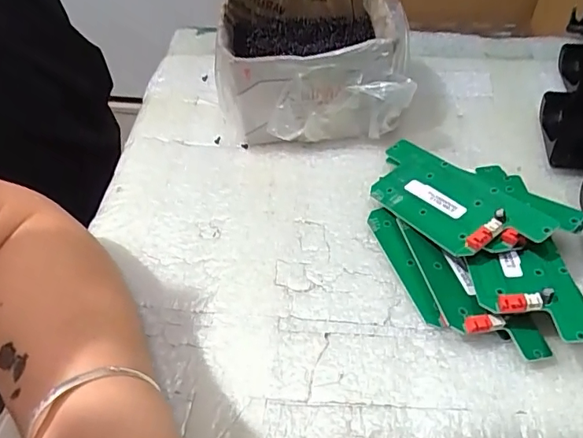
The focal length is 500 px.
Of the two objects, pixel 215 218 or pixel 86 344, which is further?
pixel 215 218

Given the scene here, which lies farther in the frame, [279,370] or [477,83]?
[477,83]

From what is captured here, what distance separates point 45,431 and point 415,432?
17.6 centimetres

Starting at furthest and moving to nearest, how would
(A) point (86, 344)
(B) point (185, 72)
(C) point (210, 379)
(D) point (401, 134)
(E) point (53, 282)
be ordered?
(B) point (185, 72)
(D) point (401, 134)
(C) point (210, 379)
(E) point (53, 282)
(A) point (86, 344)

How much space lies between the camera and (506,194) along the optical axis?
0.306 metres

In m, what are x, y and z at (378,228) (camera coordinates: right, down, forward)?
(0.059, 0.006, 0.341)

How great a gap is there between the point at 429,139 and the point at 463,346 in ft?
0.575

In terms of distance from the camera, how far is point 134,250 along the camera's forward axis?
343mm

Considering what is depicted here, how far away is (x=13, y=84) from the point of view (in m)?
0.539

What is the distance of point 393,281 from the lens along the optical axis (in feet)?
1.038

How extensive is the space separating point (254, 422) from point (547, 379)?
0.542 feet

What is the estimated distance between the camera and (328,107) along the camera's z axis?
1.222 feet

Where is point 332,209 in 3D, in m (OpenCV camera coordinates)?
(0.029, -0.006, 0.357)

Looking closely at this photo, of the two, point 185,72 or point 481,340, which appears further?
point 185,72

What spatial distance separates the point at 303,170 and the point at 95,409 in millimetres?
233

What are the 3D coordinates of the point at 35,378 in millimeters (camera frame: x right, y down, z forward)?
(-112, 70, 224)

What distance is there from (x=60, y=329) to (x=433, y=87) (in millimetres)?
348

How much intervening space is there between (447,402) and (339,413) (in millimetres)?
60

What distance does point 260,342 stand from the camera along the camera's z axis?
299mm

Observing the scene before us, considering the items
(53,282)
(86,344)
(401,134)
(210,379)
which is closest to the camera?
(86,344)

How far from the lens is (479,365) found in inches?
11.02

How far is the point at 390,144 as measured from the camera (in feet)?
1.255

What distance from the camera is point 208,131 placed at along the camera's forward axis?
0.406m
